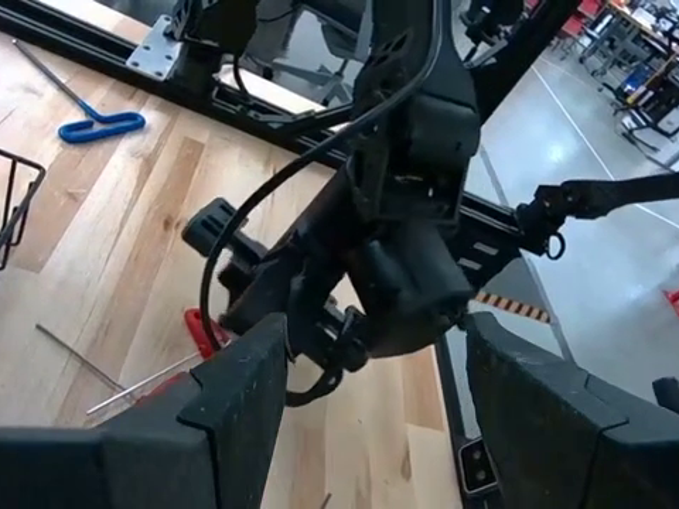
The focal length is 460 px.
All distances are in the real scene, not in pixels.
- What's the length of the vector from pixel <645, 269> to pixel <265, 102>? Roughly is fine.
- 352 centimetres
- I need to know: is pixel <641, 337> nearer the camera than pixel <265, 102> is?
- Nope
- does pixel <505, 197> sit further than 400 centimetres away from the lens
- Nope
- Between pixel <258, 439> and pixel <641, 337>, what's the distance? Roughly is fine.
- 308 centimetres
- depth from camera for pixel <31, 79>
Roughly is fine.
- 52 centimetres
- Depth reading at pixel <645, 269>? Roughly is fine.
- 330 centimetres
